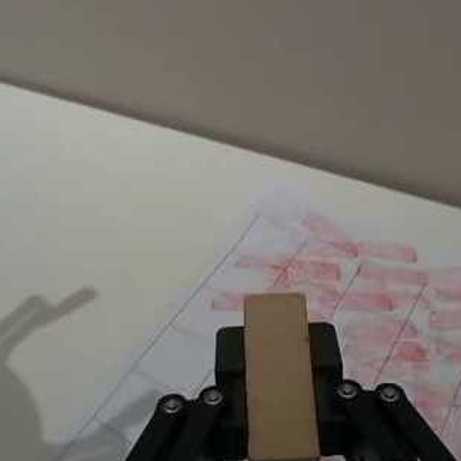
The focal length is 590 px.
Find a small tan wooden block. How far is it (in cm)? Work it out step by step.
Pixel: (283, 424)
Opposite edges: (245, 379), (311, 377)
Size in the image = √((311 − 245)² + (379 − 377)²) = 66 px
Physical size ≈ 1.7 cm
Distance = focal length × physical size ÷ size in the image = 590 × 1.7 ÷ 66 = 15.2 cm
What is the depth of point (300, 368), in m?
0.155
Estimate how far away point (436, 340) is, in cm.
32.1
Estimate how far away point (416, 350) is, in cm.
31.7
